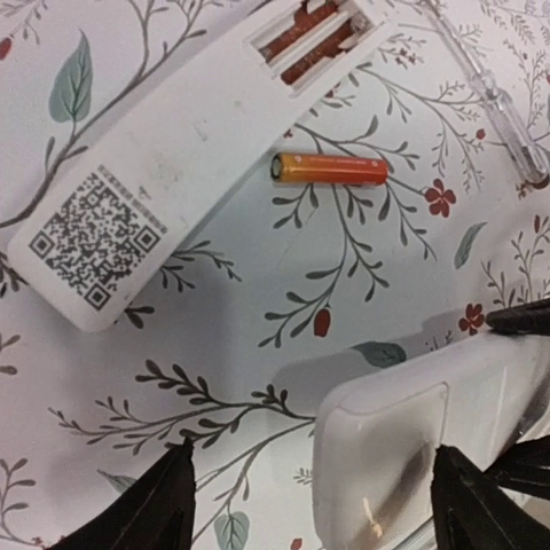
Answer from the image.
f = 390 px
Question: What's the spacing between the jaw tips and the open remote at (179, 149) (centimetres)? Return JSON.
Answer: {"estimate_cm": 9.0}

